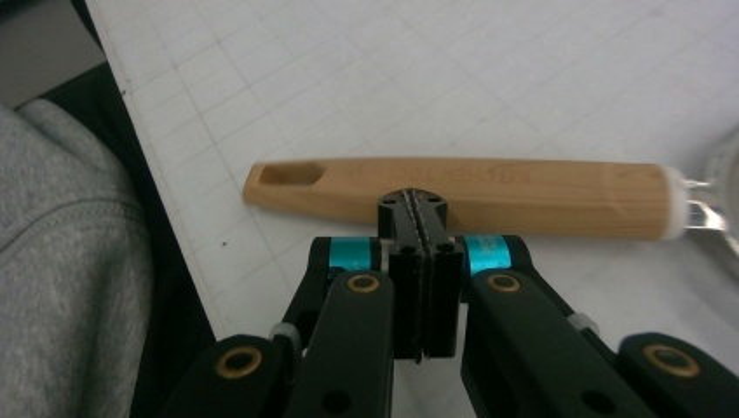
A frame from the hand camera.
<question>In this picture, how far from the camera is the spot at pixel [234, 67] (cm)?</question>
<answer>Looks like 17.1 centimetres.</answer>
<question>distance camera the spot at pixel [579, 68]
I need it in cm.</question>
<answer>Close to 13.4 centimetres.</answer>
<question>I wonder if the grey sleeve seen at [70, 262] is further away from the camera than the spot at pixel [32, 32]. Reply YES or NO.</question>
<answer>NO</answer>
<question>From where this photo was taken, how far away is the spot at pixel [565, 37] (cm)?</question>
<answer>Roughly 14.2 centimetres from the viewpoint.</answer>
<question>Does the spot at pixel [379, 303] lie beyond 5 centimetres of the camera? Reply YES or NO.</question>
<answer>YES</answer>
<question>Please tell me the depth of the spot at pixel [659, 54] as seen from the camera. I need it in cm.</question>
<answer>Approximately 13.0 centimetres.</answer>
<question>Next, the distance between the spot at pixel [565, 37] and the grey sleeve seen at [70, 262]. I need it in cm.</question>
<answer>Roughly 23.4 centimetres in a straight line.</answer>
